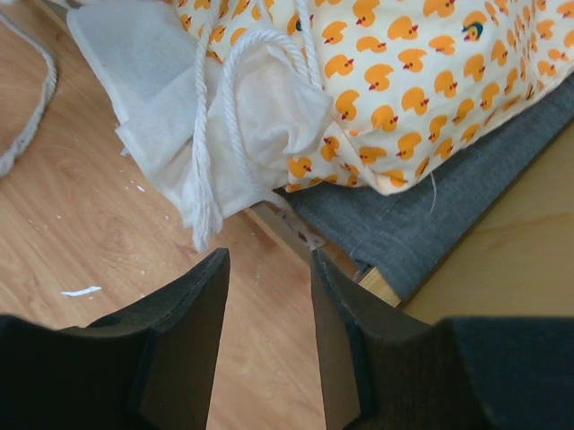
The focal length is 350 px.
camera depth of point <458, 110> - 20cm
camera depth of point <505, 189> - 28cm
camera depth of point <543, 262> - 19cm
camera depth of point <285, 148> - 20cm
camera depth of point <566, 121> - 28cm
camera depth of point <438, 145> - 21cm
